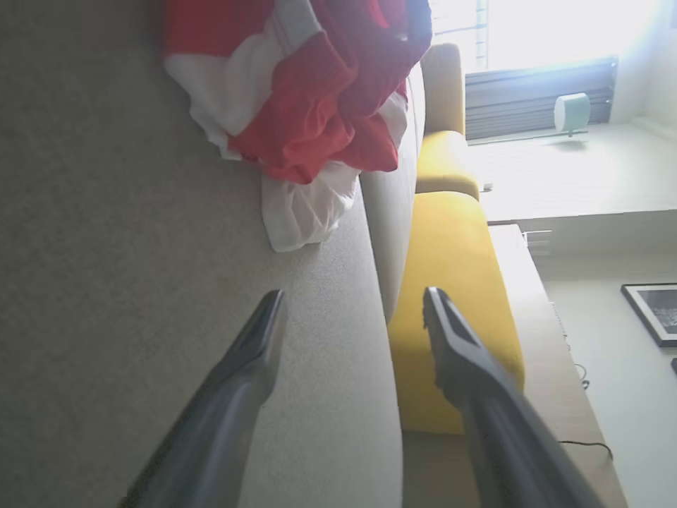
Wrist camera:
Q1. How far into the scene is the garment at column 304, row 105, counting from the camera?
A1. 0.14 m.

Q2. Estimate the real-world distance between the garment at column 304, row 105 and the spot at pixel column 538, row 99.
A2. It comes to 4.07 m.

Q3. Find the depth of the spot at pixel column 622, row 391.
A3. 1.22 m or so.

